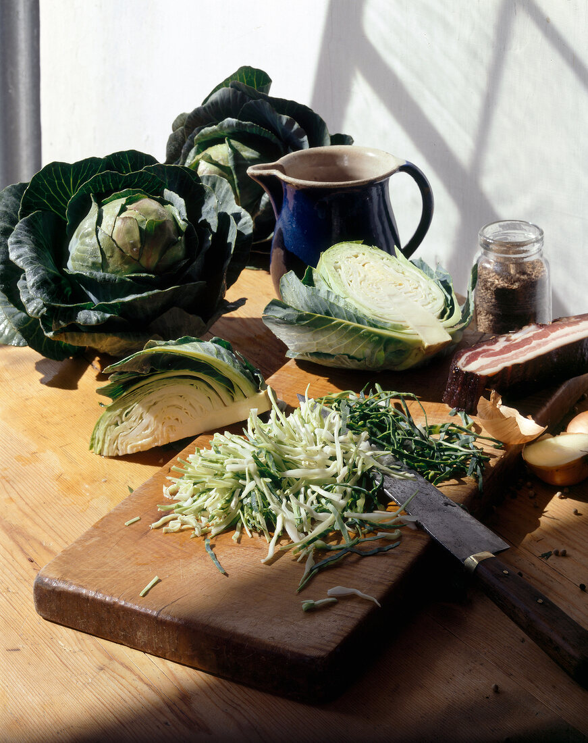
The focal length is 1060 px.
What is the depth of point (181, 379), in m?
0.939
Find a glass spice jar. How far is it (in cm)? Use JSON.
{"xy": [511, 277], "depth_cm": 102.6}
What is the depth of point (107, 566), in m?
0.798
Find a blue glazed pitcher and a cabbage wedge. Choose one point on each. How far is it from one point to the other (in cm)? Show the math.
Blue glazed pitcher: pixel (335, 202), depth ≈ 101.4 cm
Cabbage wedge: pixel (368, 311), depth ≈ 97.2 cm
Gap in the image plane ≈ 11.0 cm
Depth gap = 101.4 − 97.2 = 4.2 cm
Total distance = √(gap in the image plane² + depth gap²) = √(11.0² + 4.2²) = 11.8 cm
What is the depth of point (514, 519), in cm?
86.2
